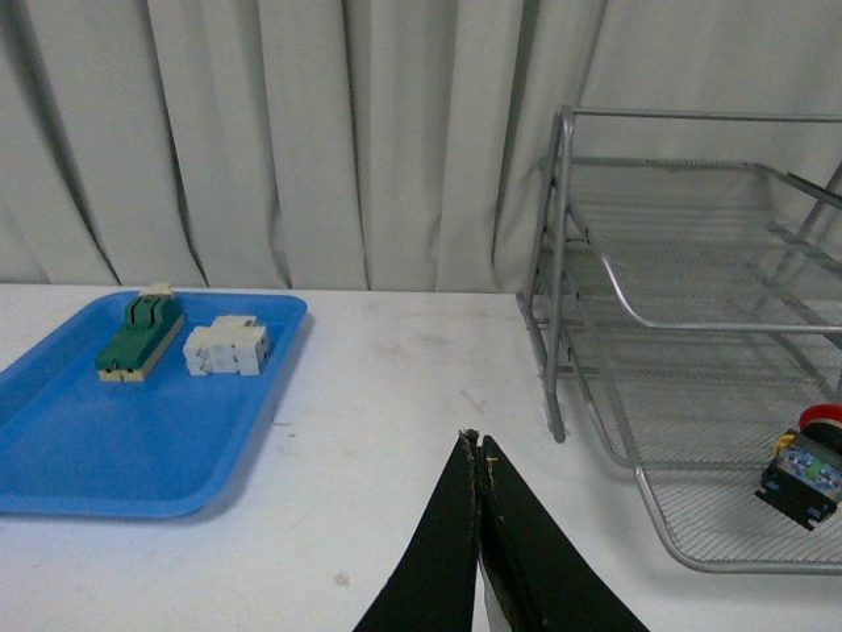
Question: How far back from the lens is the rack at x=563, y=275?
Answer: 481 mm

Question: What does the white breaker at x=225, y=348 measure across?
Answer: 84 mm

